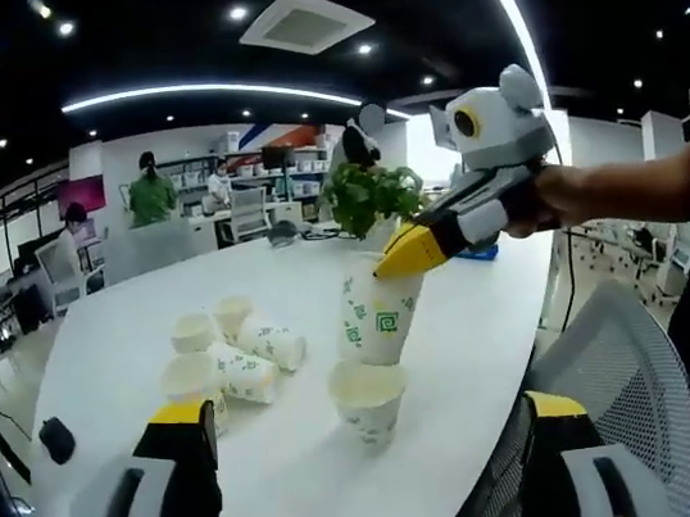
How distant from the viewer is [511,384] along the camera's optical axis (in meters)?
0.277

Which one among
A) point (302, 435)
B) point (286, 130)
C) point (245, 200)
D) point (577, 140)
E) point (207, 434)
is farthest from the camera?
point (286, 130)

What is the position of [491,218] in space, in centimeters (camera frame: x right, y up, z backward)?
(9.4, 2.7, -15.6)

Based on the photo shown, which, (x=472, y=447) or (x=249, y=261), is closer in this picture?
(x=472, y=447)

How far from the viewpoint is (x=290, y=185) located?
430.1 centimetres

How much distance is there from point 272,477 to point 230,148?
593.3cm

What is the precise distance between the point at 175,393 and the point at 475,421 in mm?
320

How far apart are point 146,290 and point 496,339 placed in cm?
98.4

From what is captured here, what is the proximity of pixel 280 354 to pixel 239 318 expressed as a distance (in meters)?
0.085

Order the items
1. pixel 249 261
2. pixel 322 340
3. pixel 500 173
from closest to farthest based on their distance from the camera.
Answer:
pixel 500 173 → pixel 322 340 → pixel 249 261

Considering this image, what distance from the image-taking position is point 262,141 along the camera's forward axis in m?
5.711

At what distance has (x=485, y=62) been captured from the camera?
3.053m

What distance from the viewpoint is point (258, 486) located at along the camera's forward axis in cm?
18.0

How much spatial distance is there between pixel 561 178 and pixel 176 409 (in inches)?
10.95

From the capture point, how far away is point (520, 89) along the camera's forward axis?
137 millimetres

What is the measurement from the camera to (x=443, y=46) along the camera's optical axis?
2.808 m

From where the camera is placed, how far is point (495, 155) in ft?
0.565

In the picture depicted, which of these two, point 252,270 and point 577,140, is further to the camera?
point 577,140

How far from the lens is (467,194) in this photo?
0.683ft

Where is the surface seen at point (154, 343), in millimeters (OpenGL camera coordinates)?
(-392, -163, -431)

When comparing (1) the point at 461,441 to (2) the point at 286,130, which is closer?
(1) the point at 461,441

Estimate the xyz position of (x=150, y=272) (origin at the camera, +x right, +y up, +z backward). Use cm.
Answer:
(-82.5, -4.5, -92.8)

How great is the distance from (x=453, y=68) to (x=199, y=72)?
13.007 feet
